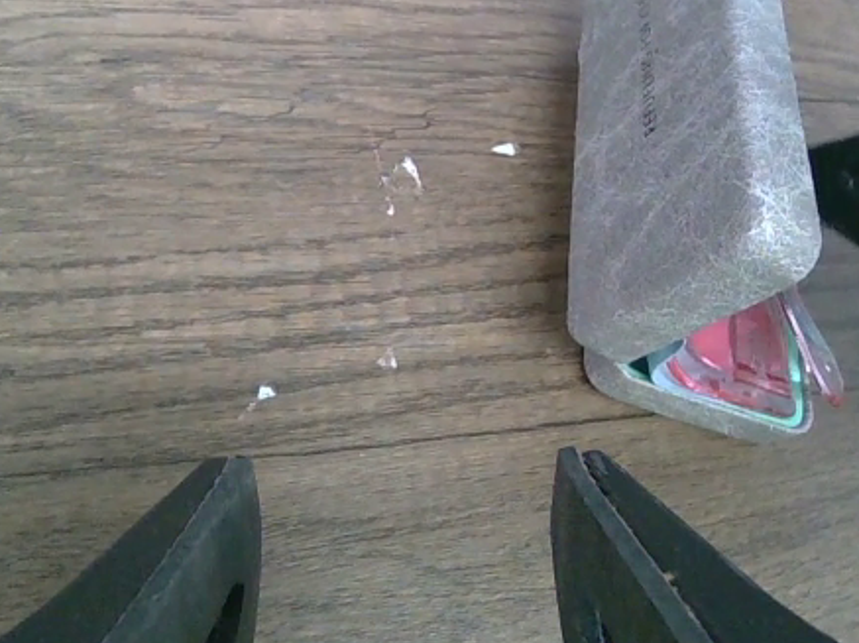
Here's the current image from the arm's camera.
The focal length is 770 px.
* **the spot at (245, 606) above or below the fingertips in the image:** Below
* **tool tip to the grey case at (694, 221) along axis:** 8.1 centimetres
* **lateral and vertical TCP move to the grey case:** Right: 6.3 centimetres; up: 0.0 centimetres
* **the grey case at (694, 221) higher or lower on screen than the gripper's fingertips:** Higher
